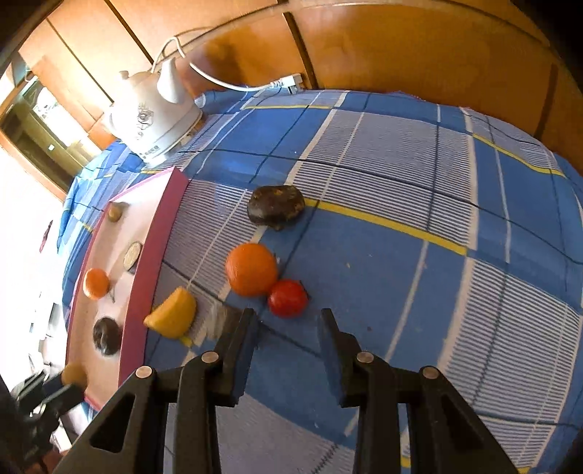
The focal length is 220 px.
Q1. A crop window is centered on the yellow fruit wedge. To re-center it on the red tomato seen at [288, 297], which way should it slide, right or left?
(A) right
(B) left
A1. (A) right

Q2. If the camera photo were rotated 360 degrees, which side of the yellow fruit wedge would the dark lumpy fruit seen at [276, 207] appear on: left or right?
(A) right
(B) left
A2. (A) right

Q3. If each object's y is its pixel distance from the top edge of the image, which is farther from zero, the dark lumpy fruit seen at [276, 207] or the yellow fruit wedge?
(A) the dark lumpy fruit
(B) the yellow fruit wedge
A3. (B) the yellow fruit wedge

